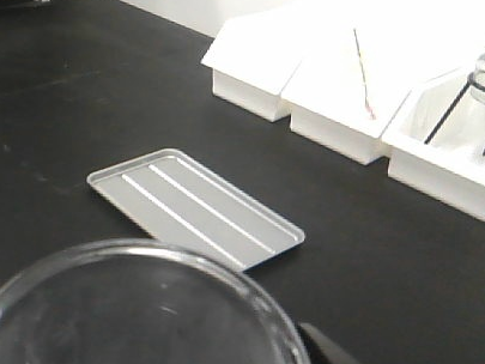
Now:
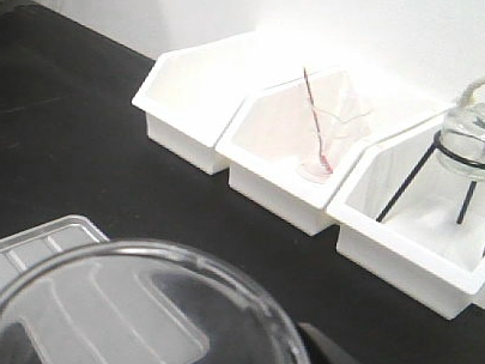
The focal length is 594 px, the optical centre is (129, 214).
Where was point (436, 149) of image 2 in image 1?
[471, 85]
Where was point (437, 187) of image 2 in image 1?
[467, 124]
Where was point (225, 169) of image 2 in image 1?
[286, 115]
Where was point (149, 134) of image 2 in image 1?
[214, 91]
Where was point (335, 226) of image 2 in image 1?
[385, 157]
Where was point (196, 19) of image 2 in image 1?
out of view
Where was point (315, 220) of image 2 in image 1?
[369, 151]
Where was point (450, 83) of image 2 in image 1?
[476, 38]
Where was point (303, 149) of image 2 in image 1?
[351, 98]
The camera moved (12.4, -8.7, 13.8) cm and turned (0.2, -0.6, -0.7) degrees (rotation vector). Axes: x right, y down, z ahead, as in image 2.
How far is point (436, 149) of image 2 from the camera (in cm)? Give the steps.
In image 1: (471, 85)
Lens distortion: small
Without the rotation = (471, 85) rotated by (-0.2, 0.6, 0.7) degrees = (481, 91)
Disparity in y = 91 − 149 = -58 px
Pixels from centre = 91 − 214 = -123 px
Depth = (focal length × move down − pixels from centre × move ahead) / disparity = (594 × (-8.7) − (-123) × 13.8) / (-58) = (-5167.8 − (-1697.4)) / (-58) = -3470.4 / (-58) = 59.8 cm
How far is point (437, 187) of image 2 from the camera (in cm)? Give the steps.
In image 1: (467, 124)
Lens distortion: small
Without the rotation = (467, 124) rotated by (-0.2, 0.6, 0.7) degrees = (476, 130)
Disparity in y = 130 − 187 = -57 px
Pixels from centre = 130 − 214 = -84 px
Depth = (focal length × move down − pixels from centre × move ahead) / disparity = (594 × (-8.7) − (-84) × 13.8) / (-57) = (-5167.8 − (-1159.2)) / (-57) = -4008.6 / (-57) = 70.3 cm
